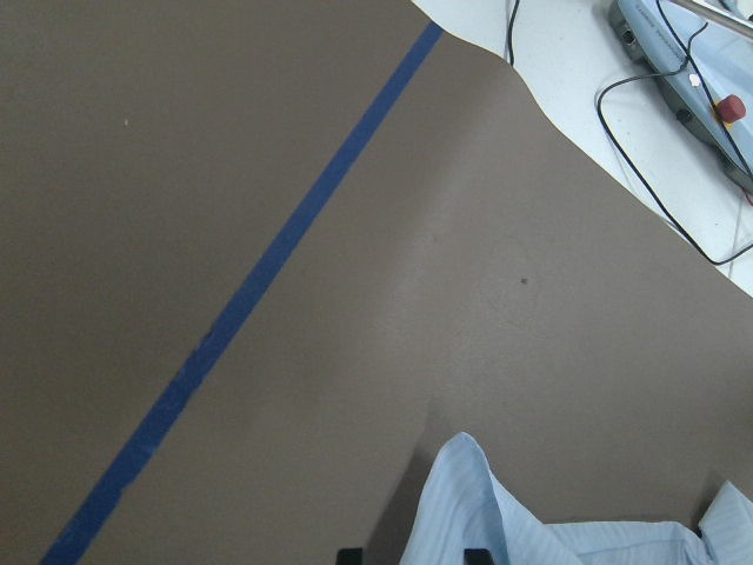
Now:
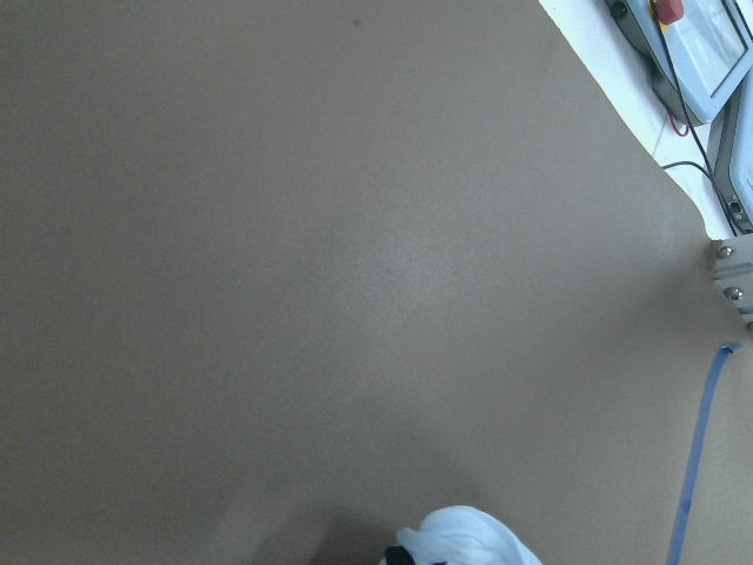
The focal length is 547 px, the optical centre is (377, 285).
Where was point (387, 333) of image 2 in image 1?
[584, 506]
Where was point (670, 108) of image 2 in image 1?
[744, 188]
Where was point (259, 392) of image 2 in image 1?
out of view
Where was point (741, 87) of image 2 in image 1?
out of view
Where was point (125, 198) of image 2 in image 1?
[426, 461]
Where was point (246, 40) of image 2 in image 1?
[464, 323]
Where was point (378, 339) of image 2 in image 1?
[579, 513]
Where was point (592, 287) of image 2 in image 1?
[718, 423]
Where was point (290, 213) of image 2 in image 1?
[511, 438]
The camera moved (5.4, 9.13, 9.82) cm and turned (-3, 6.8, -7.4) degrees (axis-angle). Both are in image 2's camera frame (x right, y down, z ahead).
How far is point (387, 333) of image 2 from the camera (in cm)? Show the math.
In image 1: (584, 506)
Lens distortion: small
Without the rotation = (584, 506) rotated by (3, -6.8, 7.4) degrees = (483, 486)
Shift in y = 486 - 333 = 153 px
Pixels from centre = 486 - 285 = 201 px
Depth = (focal length × move down - pixels from centre × move ahead) / shift = (547 × 9.13 - 201 × 9.82) / 153 = (4994.11 - 1973.82) / 153 = 3020.29 / 153 = 19.7 cm
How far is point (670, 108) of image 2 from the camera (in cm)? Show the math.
In image 1: (744, 188)
Lens distortion: small
Without the rotation = (744, 188) rotated by (3, -6.8, 7.4) degrees = (669, 207)
Shift in y = 207 - 108 = 99 px
Pixels from centre = 207 - 285 = -78 px
Depth = (focal length × move down - pixels from centre × move ahead) / shift = (547 × 9.13 - (-78) × 9.82) / 99 = (4994.11 - (-765.96)) / 99 = 5760.07 / 99 = 58.2 cm
